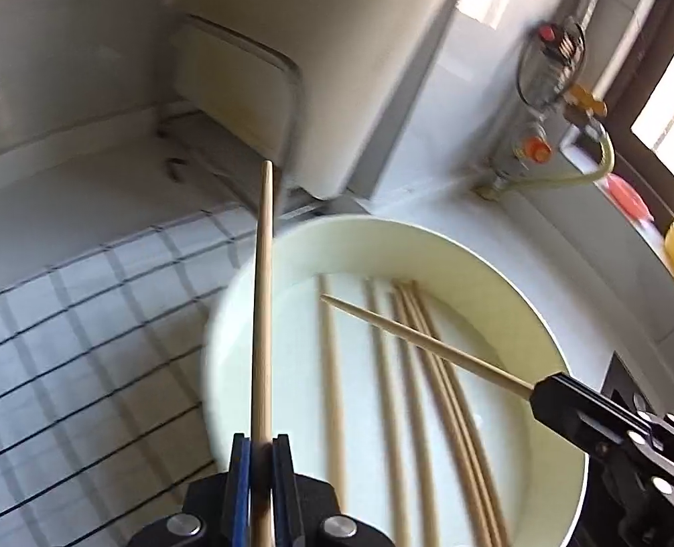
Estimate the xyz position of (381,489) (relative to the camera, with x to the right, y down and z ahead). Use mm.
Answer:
(34, 137, 240)

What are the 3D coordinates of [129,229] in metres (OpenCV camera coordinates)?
(-0.190, -0.046, 0.349)

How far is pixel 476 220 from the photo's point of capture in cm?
55.9

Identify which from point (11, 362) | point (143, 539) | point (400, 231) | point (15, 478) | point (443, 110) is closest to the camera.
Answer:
point (143, 539)

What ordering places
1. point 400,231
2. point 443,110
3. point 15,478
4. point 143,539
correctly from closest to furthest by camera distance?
point 143,539, point 15,478, point 400,231, point 443,110

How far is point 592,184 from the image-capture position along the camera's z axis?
518mm

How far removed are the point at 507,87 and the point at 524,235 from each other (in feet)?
0.756

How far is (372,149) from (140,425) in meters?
0.315

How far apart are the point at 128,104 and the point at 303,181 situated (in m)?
0.249

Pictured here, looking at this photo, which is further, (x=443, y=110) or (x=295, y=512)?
(x=443, y=110)

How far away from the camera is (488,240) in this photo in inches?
21.12

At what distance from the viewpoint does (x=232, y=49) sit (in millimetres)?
324

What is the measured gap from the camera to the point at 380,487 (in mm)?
241

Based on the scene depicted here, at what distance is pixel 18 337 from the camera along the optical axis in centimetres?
23.2

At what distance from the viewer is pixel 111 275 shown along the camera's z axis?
0.912ft

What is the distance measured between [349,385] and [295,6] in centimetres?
30.0

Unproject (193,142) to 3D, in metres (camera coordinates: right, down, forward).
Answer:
(-0.154, -0.154, 0.431)

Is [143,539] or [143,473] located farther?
[143,473]

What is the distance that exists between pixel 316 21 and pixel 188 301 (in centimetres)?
24.9

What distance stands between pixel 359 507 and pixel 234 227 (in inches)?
9.51

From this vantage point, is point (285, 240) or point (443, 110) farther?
point (443, 110)

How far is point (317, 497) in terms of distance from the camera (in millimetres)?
85

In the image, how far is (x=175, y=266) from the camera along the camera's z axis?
0.310 meters
